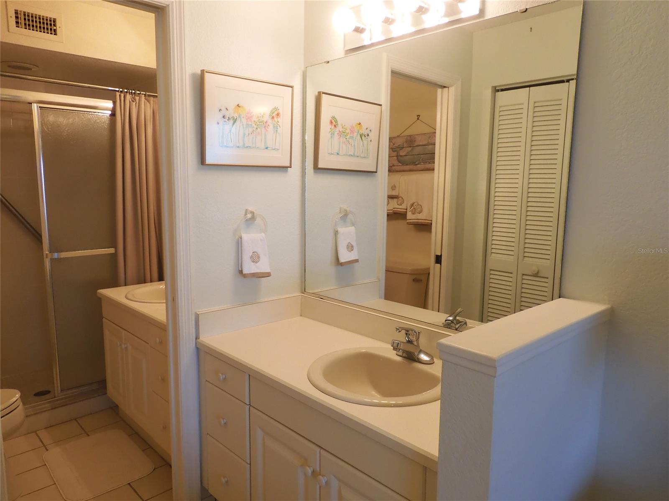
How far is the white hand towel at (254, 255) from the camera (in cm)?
201.3
